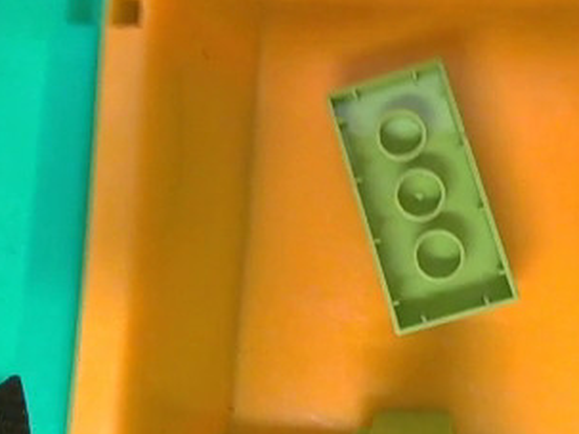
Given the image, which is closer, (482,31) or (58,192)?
(58,192)

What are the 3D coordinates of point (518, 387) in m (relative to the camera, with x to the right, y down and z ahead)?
(0.060, 0.044, 0.198)

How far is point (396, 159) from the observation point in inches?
7.52

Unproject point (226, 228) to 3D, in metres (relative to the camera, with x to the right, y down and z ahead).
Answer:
(-0.016, 0.003, 0.192)

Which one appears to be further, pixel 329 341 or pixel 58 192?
pixel 329 341

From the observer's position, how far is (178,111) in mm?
152

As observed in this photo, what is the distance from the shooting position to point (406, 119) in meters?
0.193

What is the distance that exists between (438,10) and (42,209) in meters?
0.119

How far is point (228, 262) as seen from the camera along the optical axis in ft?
0.645

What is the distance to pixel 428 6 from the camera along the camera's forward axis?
0.657 feet

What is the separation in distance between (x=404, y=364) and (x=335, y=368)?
0.73 inches

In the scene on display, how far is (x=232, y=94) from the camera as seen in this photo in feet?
0.619

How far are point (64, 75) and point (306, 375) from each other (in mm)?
108

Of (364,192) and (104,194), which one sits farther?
(364,192)

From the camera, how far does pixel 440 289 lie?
0.628 feet

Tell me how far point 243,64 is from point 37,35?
0.238 ft

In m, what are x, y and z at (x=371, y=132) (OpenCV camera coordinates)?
(0.021, -0.022, 0.195)

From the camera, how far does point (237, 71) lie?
191mm

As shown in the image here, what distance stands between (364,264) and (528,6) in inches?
3.24

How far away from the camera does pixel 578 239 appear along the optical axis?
19.5 cm

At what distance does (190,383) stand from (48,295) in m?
0.045
